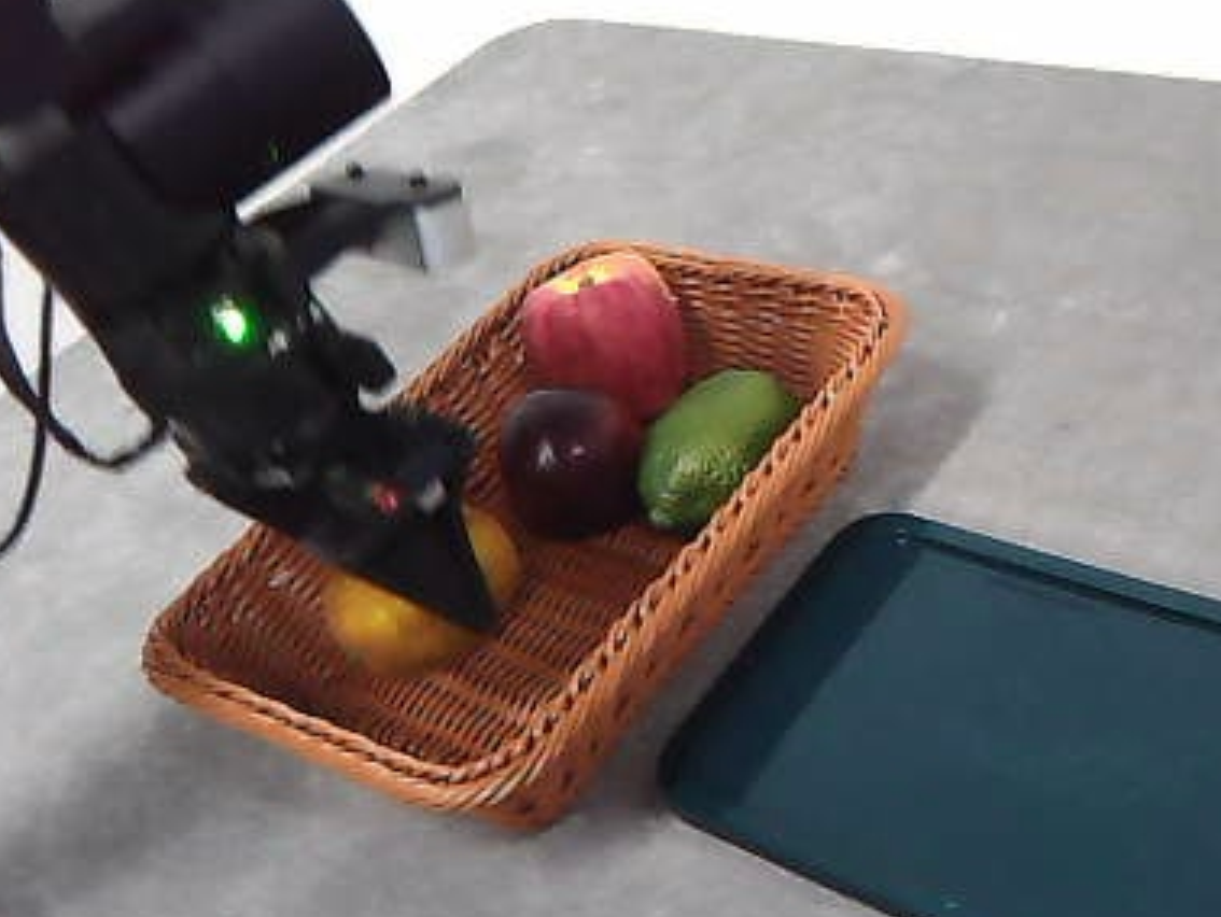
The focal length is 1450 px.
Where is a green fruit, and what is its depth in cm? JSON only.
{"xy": [715, 434], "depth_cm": 56.6}
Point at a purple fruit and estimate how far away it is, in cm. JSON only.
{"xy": [573, 440], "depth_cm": 57.5}
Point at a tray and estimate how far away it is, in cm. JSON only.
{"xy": [1167, 799], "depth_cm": 47.5}
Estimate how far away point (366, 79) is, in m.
0.415
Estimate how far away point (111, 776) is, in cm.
58.9
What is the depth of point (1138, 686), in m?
0.510
